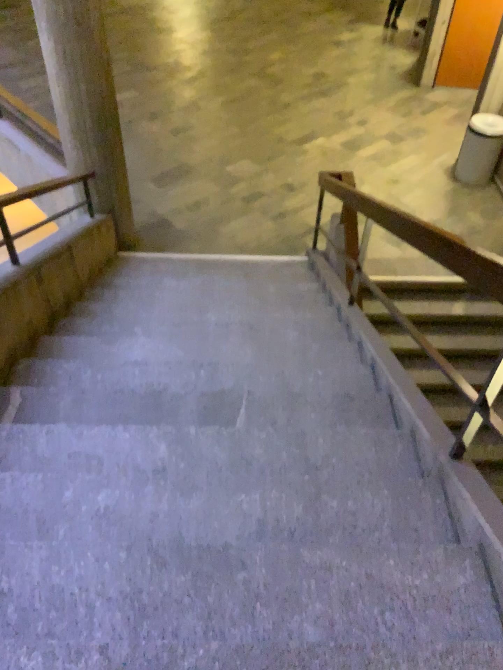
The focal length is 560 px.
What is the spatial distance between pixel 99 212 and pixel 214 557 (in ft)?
12.7

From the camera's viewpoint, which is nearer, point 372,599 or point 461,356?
point 372,599

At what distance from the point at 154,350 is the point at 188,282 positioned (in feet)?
4.26

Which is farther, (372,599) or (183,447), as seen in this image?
(183,447)

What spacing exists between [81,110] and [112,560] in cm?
401

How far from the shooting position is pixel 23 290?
10.1 ft

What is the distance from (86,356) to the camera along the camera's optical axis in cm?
298

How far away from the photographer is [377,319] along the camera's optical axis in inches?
128

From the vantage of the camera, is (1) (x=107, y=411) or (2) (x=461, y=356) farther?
(1) (x=107, y=411)

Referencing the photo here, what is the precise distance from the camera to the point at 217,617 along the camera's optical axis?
1.43 meters

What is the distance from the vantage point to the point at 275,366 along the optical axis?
296 cm

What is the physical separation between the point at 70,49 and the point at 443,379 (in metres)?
3.86

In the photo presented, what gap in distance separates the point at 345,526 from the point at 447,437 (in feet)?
1.97

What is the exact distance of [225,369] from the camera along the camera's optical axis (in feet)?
9.55

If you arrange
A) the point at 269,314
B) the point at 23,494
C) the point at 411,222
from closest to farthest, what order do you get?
the point at 23,494
the point at 411,222
the point at 269,314

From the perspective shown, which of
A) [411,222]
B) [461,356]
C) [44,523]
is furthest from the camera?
[411,222]

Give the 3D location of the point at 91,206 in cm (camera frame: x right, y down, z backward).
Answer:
(-137, -105, -479)

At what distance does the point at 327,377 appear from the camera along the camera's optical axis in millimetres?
2863

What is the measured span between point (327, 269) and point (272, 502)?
2.91m

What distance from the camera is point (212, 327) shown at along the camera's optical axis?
135 inches

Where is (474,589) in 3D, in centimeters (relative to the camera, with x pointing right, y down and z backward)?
(65, 76, -162)

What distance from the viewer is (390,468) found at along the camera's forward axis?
208cm

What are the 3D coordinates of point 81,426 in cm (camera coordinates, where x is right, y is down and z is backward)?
(-71, 41, -233)
